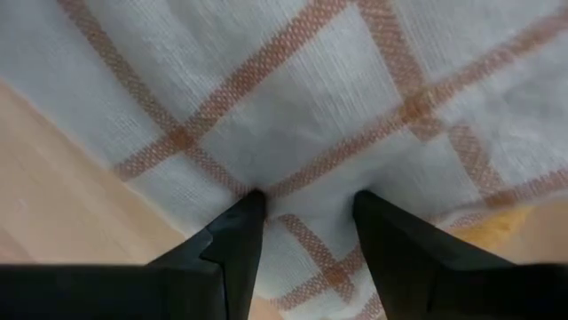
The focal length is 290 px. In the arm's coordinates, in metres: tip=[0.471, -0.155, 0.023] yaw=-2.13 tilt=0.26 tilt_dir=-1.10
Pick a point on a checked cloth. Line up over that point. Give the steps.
Checked cloth: pixel (302, 181)
Spot straight below the gripper: (310, 209)
Gap right in the picture ≈ -0.004 m
Gap up in the picture ≈ 0.012 m
Picture right, in the arm's axes = (cos(yaw), sin(yaw)) = (cos(-2.13), sin(-2.13)) = (-0.531, -0.848)
Picture up, in the arm's axes = (-sin(yaw), cos(yaw)) = (0.848, -0.531)
Move = gap right * picture right + gap up * picture up = -0.004 * (-0.531, -0.848) + 0.012 * (0.848, -0.531) = (0.012, -0.003) m
Target = tip + move = (0.471, -0.155) + (0.012, -0.003) = (0.483, -0.158) m
Length of the move = sqrt(0.012^2 + (-0.003)^2) = 0.012 m
Lined up before moving (within 0.02 m)? 0.012 < 0.02, so yes
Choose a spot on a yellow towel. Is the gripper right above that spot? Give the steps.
Yellow towel: pixel (520, 221)
Spot straight below the gripper: (310, 209)
Gap right in the picture ≈ 0.073 m
Gap up in the picture ≈ -0.002 m
Picture right, in the arm's axes = (cos(yaw), sin(yaw)) = (cos(-2.13), sin(-2.13)) = (-0.531, -0.848)
Picture up, in the arm's axes = (-sin(yaw), cos(yaw)) = (0.848, -0.531)
Move = gap right * picture right + gap up * picture up = 0.073 * (-0.531, -0.848) + (-0.002) * (0.848, -0.531) = (-0.040, -0.061) m
Target = tip + move = (0.471, -0.155) + (-0.040, -0.061) = (0.431, -0.216) m
Length of the move = sqrt((-0.040)^2 + (-0.061)^2) = 0.073 m
Lined up (within 0.02 m)? 0.073 >= 0.02, so no
